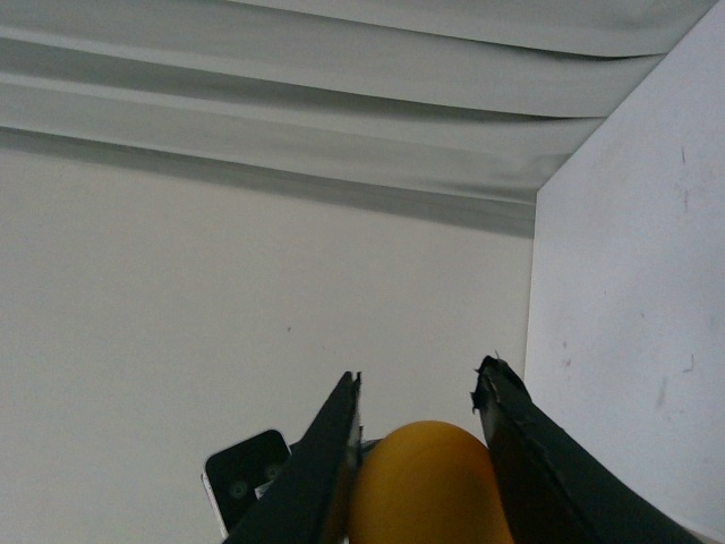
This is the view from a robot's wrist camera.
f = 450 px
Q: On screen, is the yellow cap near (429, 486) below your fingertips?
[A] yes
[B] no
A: [A]
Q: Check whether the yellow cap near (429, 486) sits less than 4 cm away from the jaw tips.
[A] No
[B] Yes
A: [B]
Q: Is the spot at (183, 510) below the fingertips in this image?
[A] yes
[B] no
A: [A]
